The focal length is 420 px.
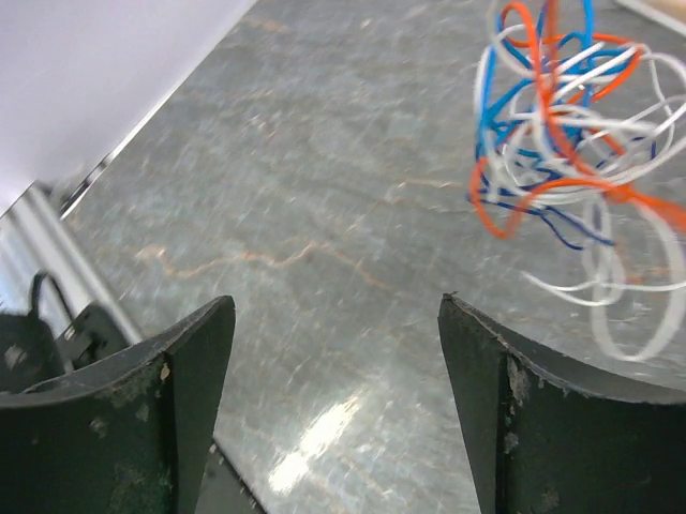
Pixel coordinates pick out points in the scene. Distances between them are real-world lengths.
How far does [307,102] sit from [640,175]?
0.29 metres

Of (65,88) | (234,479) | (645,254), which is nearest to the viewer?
(645,254)

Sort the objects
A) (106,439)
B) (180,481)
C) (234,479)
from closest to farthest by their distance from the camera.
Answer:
(106,439) → (180,481) → (234,479)

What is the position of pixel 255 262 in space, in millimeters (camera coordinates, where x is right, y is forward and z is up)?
(-76, 375, -5)

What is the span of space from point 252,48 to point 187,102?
0.10 m

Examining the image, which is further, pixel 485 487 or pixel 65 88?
pixel 65 88

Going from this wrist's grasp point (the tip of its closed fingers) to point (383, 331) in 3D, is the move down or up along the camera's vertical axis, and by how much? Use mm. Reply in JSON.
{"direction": "down", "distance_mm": 38}

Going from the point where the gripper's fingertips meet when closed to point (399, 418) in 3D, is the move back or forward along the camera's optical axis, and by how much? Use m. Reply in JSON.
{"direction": "forward", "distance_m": 0.148}

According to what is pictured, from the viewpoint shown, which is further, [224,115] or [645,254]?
[224,115]

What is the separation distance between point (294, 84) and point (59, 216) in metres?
0.31

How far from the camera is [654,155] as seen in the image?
296 millimetres

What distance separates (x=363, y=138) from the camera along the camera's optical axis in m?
0.38

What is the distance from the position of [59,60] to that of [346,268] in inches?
15.77

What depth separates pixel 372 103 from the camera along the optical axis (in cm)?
39.0

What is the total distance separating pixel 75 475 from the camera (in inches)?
2.44

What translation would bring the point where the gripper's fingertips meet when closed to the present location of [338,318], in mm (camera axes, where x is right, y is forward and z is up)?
(0, 186, -30)

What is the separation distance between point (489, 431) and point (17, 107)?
56.6cm

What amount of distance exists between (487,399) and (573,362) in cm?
2.4

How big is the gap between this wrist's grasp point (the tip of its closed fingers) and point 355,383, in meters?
0.18

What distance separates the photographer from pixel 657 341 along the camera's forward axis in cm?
26.3

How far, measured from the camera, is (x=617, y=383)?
0.07 metres

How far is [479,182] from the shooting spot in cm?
33.3

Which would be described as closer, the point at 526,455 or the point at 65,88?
the point at 526,455

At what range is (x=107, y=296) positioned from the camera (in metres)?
0.42

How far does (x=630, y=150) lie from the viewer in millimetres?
300

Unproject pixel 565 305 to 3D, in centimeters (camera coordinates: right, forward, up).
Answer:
(15.4, 28.6, -3.3)

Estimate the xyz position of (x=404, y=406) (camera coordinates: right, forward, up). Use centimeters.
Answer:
(4.5, 29.9, -10.6)
